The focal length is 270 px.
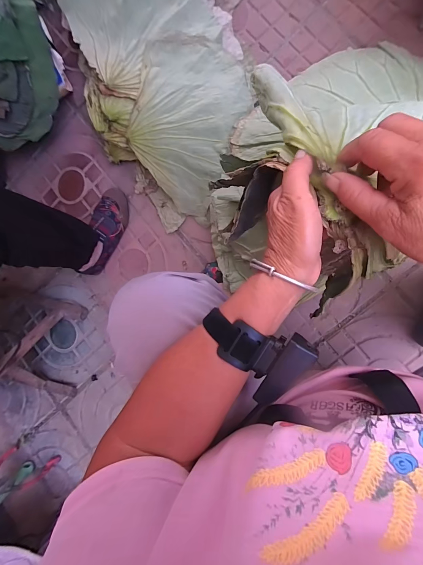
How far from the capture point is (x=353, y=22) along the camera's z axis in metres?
0.625

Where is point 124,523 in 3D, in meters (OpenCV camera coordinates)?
(-0.057, 0.160, 0.192)

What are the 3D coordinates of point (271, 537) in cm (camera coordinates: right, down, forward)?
(3.6, 14.7, 15.9)

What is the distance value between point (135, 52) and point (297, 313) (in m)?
0.742

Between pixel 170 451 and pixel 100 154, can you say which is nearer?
pixel 170 451

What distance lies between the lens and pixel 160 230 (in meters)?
0.783

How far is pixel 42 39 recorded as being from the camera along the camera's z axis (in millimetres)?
640

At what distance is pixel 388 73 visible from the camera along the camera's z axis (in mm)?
516

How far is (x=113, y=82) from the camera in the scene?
652mm

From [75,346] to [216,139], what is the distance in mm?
719

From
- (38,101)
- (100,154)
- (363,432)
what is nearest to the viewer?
(363,432)

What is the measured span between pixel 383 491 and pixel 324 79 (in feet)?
2.270

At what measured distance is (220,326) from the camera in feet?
0.817

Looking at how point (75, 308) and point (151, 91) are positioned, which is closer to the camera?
point (151, 91)

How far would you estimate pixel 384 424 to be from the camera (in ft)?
0.656

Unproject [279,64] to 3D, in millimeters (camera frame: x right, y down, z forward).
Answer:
(176, -557, 674)

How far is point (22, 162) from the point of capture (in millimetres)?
888

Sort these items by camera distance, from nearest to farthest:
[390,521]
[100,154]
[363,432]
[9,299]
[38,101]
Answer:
[390,521] < [363,432] < [38,101] < [100,154] < [9,299]

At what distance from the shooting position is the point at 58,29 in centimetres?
81.2

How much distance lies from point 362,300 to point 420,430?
508 mm

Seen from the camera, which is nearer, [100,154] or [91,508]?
[91,508]

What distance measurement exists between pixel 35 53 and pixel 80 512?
84.5cm

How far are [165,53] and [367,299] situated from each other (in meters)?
0.768
